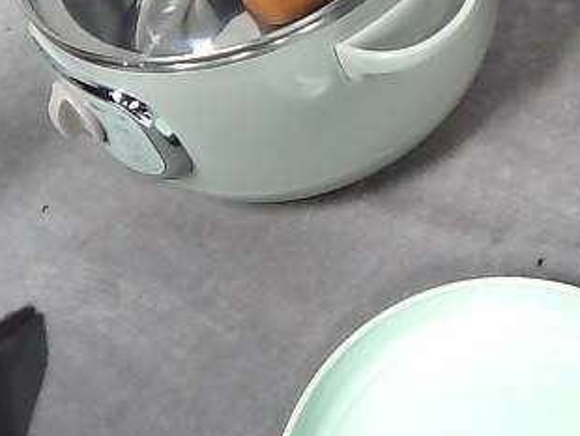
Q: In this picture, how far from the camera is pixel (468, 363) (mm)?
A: 391
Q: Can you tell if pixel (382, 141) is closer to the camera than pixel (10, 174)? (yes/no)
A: yes
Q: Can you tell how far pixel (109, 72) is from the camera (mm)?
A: 383
